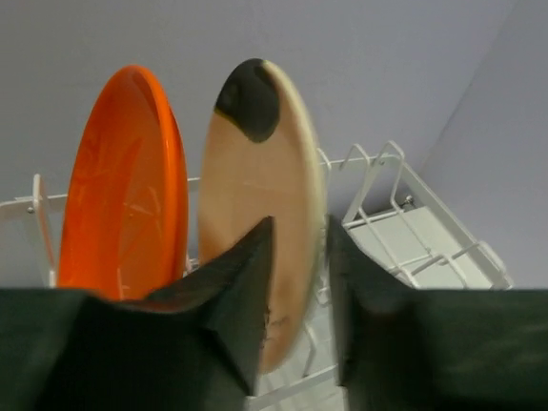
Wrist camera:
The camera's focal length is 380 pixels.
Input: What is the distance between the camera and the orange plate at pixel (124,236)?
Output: about 197mm
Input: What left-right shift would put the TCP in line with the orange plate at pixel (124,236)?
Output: left: 95mm
